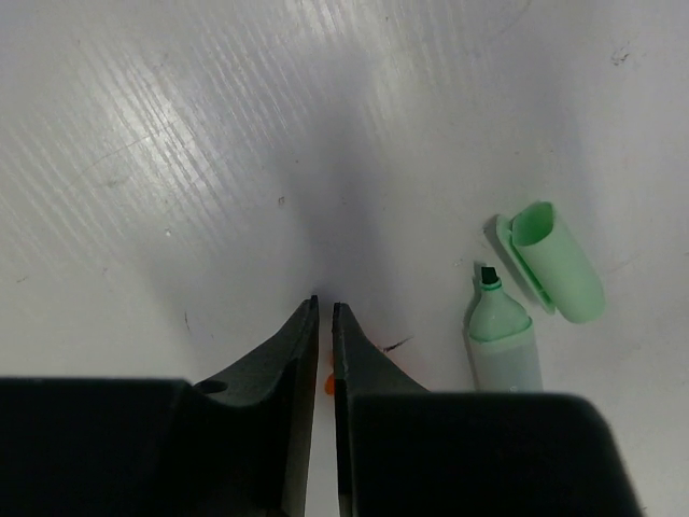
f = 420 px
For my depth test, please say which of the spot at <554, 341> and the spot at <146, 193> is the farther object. spot at <554, 341>
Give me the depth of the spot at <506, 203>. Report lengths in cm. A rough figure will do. 14
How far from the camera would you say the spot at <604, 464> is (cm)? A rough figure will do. 3
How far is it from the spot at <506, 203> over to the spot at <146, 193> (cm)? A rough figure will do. 12
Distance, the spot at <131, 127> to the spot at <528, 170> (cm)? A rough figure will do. 13
